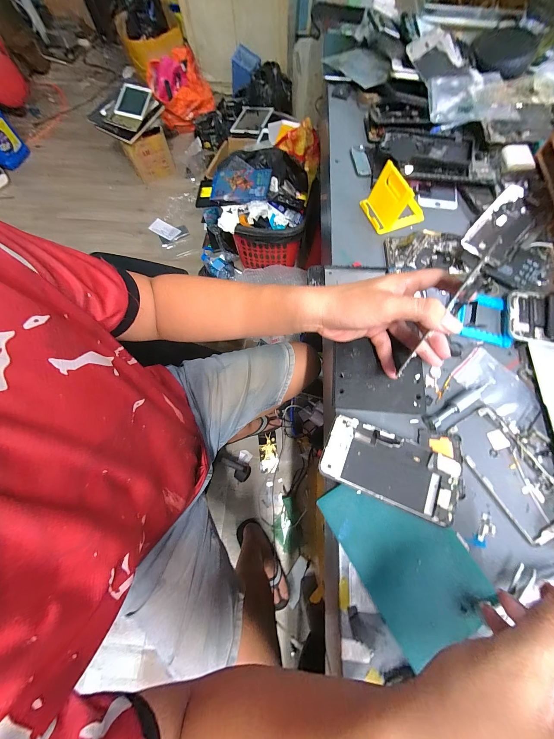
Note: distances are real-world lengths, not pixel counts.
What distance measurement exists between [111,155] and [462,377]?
211.9 centimetres

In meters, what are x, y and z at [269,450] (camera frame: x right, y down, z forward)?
(-0.030, 0.319, 0.997)

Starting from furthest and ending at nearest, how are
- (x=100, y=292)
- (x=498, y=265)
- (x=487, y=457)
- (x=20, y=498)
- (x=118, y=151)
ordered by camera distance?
1. (x=118, y=151)
2. (x=498, y=265)
3. (x=487, y=457)
4. (x=100, y=292)
5. (x=20, y=498)

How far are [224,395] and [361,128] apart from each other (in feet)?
1.893

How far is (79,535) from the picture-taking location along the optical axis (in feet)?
0.687

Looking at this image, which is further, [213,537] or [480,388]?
[213,537]

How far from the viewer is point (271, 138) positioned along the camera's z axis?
1039 mm

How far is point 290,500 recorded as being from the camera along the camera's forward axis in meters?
0.914

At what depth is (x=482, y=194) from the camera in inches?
15.73

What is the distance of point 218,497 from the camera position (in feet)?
3.102

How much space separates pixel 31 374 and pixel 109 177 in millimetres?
1880

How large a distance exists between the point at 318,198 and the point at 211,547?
3.581 feet

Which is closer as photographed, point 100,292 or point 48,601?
point 48,601

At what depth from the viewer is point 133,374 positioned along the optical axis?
296 mm

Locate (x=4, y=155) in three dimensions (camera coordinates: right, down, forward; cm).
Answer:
(-149.2, -117.3, 139.3)

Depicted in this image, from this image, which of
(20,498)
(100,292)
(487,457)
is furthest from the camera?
(487,457)

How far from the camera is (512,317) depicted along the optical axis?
13.35 inches

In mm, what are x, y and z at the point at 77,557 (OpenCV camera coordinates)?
(-163, 153, 207)

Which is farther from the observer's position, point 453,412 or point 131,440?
point 453,412

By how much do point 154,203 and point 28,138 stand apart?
985 millimetres

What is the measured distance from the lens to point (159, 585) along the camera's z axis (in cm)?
42.8

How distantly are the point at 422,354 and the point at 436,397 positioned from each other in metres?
0.059

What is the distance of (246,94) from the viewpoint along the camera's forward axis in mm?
1396
